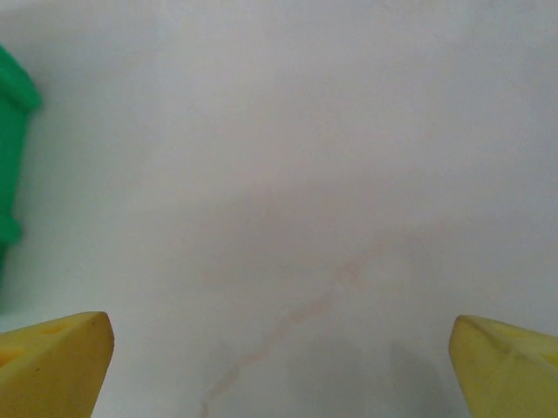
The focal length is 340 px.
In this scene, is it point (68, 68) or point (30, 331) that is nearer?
point (30, 331)

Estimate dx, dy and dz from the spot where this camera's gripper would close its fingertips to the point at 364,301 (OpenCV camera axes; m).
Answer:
(0.035, 0.005, 0.049)

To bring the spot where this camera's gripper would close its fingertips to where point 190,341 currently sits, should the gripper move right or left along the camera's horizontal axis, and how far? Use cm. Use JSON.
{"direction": "left", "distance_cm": 3.8}

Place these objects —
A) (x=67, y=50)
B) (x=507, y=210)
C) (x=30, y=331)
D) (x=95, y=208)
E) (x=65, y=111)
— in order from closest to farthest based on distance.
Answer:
(x=30, y=331) < (x=507, y=210) < (x=95, y=208) < (x=65, y=111) < (x=67, y=50)

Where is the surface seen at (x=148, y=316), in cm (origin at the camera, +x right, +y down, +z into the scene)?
(-5.7, 4.8, 15.1)

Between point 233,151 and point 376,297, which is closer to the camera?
point 376,297

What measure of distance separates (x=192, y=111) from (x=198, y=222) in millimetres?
71

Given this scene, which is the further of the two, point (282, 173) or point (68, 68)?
point (68, 68)

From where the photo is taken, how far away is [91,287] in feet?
0.52

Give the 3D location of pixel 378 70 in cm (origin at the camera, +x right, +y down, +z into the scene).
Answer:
(5.8, -7.9, 19.4)

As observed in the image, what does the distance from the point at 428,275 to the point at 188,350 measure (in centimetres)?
10.6

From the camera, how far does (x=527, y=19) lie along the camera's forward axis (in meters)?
0.20

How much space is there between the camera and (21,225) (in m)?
0.18

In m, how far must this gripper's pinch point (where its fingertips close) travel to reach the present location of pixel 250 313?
0.06

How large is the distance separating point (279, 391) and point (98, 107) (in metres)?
0.19

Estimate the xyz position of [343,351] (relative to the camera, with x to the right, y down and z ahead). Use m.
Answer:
(0.026, 0.057, 0.136)

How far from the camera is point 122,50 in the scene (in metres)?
0.23

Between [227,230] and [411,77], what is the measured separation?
0.432 ft

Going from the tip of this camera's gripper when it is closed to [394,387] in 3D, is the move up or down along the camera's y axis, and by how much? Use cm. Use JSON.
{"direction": "down", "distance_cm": 3.4}

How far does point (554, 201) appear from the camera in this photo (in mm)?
151

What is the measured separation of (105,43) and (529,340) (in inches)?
10.82

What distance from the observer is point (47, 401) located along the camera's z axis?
2.77 inches

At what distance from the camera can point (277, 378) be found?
0.441ft

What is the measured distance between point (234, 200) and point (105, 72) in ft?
0.44

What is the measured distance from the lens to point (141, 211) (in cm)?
17.4

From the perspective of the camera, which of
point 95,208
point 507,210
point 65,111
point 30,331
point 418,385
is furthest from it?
point 65,111

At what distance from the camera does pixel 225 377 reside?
13.7cm
